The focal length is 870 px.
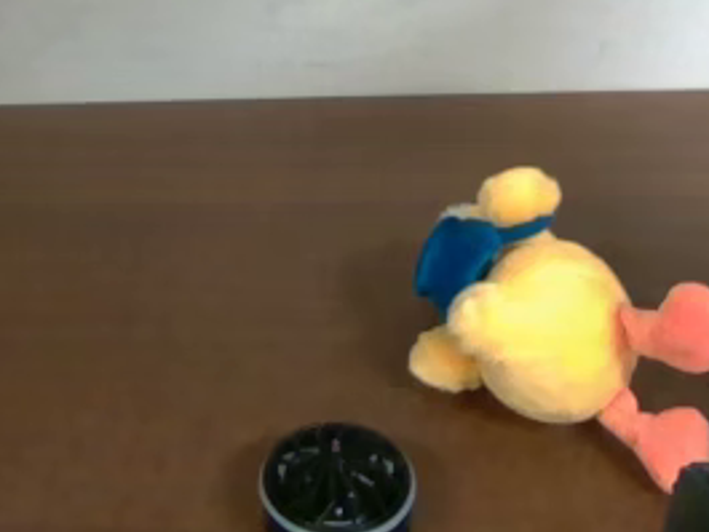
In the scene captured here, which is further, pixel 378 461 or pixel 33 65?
pixel 33 65

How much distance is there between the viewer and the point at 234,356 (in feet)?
1.262

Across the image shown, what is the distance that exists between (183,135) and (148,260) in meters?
0.151

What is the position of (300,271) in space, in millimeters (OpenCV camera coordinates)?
(-28, 2, 438)

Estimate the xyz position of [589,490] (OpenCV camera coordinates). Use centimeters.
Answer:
(8.2, 7.9, 32.4)

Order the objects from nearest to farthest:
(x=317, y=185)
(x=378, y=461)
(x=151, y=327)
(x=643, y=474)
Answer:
(x=378, y=461) → (x=643, y=474) → (x=151, y=327) → (x=317, y=185)

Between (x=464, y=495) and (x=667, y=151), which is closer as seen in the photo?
(x=464, y=495)

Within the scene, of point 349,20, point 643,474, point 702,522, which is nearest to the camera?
point 702,522

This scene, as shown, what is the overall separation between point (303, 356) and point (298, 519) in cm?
10.8

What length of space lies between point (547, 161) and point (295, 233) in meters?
0.166

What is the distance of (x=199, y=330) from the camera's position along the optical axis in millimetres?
399

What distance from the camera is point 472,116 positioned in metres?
0.589

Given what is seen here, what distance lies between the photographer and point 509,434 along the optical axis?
0.346 m

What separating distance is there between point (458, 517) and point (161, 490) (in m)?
0.107

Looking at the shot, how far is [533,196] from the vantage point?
13.72 inches

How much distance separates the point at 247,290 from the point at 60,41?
0.289 m

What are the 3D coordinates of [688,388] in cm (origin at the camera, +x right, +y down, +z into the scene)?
(13.3, 4.8, 36.8)

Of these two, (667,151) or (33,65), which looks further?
(33,65)

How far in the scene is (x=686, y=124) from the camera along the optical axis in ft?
1.881

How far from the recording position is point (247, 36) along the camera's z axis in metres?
0.594

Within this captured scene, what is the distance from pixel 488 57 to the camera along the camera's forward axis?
0.605m

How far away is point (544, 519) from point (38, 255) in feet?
0.943

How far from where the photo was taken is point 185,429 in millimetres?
347
